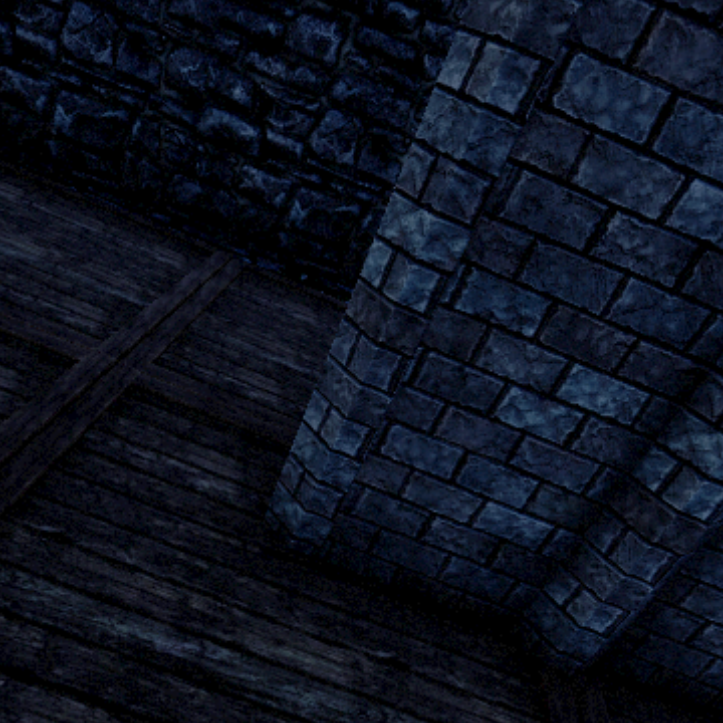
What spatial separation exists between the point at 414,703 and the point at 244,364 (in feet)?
9.67

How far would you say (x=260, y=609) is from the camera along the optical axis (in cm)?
276

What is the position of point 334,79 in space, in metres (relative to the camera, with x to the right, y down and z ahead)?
(-0.30, -2.66, 6.86)

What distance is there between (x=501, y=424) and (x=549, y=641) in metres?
1.20

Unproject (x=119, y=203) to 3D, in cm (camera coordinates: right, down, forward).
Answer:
(-266, -165, 724)

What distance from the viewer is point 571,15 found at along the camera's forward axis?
2.35 m

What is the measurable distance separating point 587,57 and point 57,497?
9.10ft

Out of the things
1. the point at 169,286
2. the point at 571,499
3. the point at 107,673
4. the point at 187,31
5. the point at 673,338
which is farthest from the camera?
the point at 187,31

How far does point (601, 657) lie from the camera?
3319 millimetres

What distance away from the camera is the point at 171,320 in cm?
503

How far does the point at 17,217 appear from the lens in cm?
570

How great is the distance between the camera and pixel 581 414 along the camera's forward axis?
2841mm

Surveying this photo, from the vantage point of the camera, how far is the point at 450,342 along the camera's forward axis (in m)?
2.77

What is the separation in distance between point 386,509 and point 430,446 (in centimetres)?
41

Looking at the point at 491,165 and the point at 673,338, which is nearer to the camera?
the point at 491,165

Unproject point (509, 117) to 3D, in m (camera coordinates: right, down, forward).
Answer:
(0.50, -0.81, 2.47)

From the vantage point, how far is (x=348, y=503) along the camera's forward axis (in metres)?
3.10

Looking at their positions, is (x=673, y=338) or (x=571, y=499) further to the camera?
(x=571, y=499)

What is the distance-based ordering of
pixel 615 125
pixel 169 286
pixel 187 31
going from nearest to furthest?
pixel 615 125
pixel 169 286
pixel 187 31

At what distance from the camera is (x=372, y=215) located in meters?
7.33

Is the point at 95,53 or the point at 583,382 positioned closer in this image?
the point at 583,382

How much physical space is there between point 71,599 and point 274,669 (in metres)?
0.89

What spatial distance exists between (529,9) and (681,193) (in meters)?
0.82
